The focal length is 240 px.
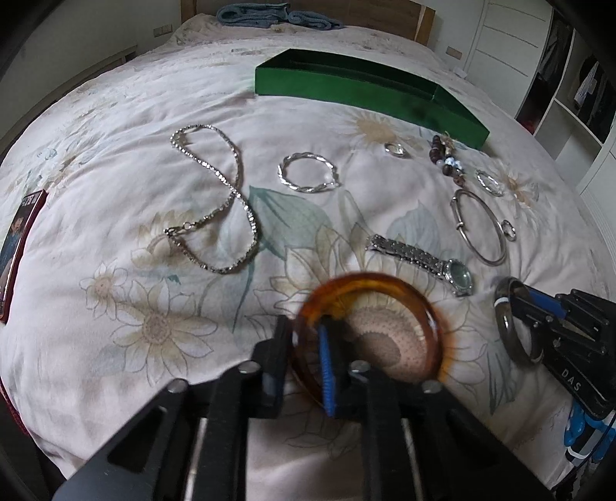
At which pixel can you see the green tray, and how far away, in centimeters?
[366,91], 20.4 centimeters

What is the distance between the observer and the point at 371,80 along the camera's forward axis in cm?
31.9

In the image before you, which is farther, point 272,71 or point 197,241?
point 272,71

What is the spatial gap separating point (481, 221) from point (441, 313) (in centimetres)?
10.4

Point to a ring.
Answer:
(395, 148)

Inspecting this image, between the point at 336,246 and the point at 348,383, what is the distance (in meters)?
0.07

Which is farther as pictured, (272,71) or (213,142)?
(272,71)

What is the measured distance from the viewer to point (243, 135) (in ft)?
0.57

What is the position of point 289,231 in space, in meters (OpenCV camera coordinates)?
(-0.008, -0.015, 0.130)

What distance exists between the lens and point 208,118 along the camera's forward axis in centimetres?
18.9

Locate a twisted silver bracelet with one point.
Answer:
(308, 177)

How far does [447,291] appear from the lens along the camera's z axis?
0.12 meters

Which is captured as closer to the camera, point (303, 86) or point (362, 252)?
point (362, 252)

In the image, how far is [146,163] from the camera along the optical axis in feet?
0.49

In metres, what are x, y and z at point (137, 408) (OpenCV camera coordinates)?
(-0.079, 0.070, 0.073)

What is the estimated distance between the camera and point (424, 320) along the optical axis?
101 mm

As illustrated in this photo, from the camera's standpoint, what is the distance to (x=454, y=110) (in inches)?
10.80

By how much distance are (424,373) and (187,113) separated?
29.8cm

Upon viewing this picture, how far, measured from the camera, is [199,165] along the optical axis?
0.15m

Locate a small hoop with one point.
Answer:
(489,181)

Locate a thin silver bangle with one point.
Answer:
(481, 227)

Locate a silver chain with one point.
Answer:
[232,191]
